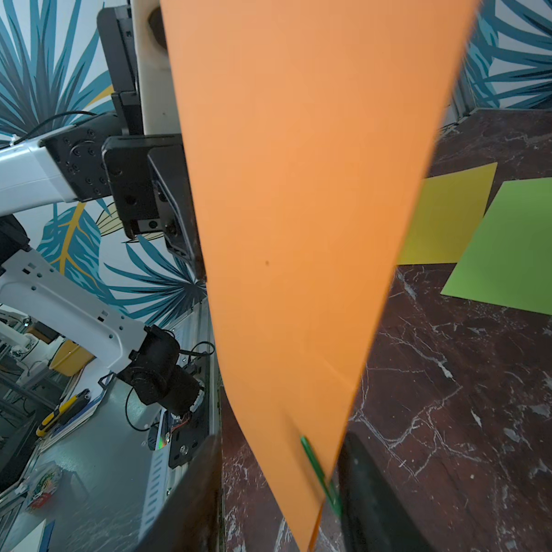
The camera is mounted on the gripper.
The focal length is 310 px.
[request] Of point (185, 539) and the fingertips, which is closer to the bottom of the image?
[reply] Point (185, 539) is nearer the bottom of the image than the fingertips.
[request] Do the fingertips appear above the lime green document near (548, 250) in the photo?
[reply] No.
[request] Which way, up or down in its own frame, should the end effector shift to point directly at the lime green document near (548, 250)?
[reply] Shift down.
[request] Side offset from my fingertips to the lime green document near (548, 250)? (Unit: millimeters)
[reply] Approximately 308 mm right.
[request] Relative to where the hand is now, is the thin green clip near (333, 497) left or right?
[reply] Right.
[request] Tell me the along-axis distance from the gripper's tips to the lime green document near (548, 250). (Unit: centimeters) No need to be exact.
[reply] 27 cm from the fingertips.
